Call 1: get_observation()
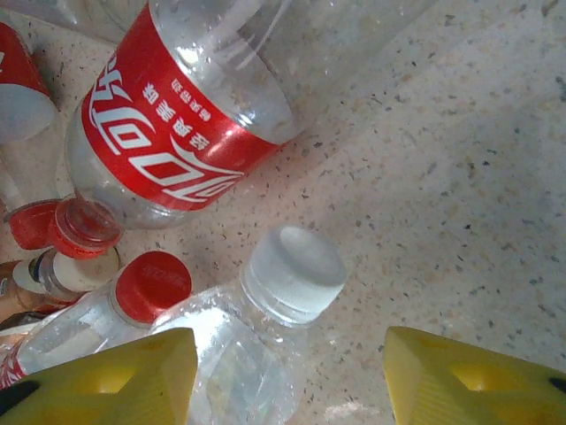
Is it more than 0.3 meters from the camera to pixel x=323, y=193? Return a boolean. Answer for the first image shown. False
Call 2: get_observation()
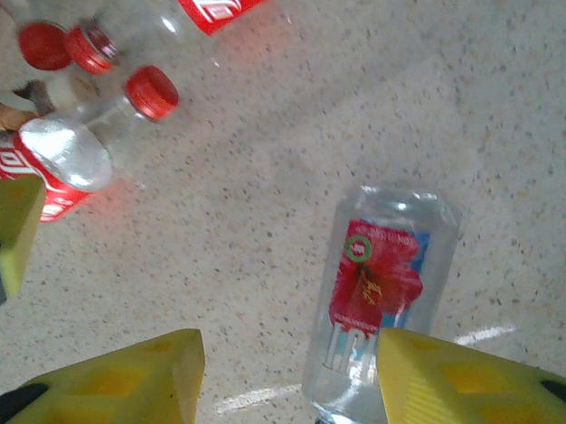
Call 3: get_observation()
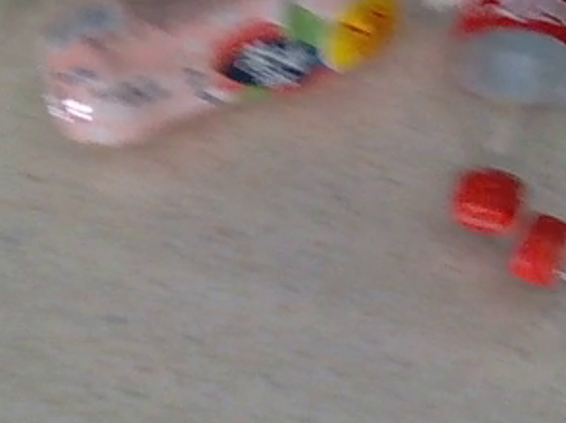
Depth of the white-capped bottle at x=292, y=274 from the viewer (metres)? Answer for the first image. 0.114 meters
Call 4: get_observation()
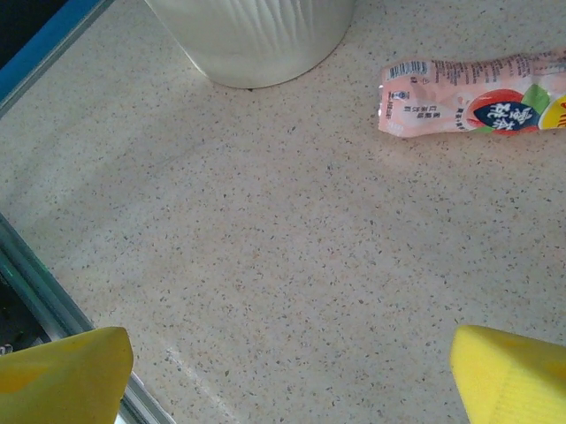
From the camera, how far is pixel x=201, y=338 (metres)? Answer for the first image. 0.125 meters
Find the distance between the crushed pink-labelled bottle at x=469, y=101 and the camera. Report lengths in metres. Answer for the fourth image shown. 0.290 meters
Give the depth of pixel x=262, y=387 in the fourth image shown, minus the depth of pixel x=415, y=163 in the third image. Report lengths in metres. -0.076 meters
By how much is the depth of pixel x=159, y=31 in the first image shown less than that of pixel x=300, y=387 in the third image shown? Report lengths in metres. 0.246 meters
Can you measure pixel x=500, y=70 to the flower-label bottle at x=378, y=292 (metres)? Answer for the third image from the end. 0.143 meters
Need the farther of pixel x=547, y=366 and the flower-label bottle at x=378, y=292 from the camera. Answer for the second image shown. Pixel x=547, y=366
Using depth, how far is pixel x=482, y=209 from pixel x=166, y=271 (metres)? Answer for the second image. 0.212 meters
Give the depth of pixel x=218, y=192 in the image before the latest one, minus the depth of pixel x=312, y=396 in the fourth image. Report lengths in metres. 0.088 meters
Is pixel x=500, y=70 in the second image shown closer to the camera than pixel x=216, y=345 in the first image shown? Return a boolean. False
